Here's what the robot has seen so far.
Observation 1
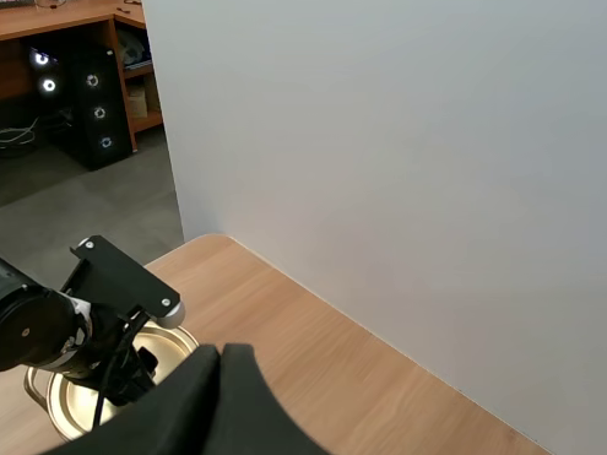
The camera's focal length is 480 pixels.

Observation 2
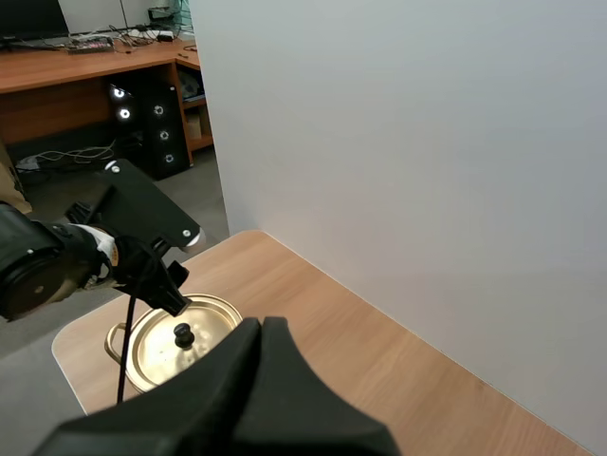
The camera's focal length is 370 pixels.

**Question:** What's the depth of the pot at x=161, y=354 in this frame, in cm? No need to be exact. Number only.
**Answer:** 51

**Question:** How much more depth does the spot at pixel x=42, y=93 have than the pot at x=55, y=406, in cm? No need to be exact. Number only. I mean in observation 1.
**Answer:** 190

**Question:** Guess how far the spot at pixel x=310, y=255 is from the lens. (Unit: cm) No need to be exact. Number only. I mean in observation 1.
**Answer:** 69

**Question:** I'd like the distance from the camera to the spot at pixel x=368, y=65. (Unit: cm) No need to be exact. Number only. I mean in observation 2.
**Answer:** 45

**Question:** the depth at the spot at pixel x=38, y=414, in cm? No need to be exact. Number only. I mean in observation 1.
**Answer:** 54

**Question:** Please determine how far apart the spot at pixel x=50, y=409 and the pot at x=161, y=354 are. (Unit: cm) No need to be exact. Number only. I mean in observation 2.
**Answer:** 104

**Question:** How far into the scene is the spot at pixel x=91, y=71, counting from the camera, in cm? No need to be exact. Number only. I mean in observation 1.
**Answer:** 210

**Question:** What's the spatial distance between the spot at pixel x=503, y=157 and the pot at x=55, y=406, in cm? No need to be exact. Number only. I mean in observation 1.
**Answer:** 47

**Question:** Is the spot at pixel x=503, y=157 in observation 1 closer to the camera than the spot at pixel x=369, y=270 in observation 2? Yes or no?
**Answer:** Yes

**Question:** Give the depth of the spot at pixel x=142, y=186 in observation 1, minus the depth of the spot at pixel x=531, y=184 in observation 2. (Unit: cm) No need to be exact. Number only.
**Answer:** 182

